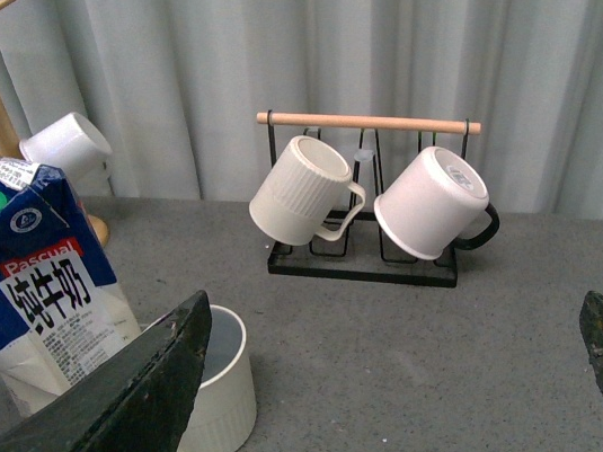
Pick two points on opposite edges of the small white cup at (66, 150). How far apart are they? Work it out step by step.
True size ≈ 6.6 cm
Endpoints: (52, 124), (81, 176)
Apparent size = √((81 − 52)² + (176 − 124)²) = 60 px
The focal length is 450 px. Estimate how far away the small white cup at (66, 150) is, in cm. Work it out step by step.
Depth = focal length × true size ÷ apparent size = 450 × 6.6 ÷ 60 = 49.5 cm
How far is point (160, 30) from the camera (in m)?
0.567
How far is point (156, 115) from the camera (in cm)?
62.1
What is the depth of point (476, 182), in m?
0.461
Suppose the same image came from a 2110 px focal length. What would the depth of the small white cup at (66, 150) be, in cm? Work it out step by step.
Depth = focal length × true size ÷ apparent size = 2110 × 6.6 ÷ 60 = 232.1 cm
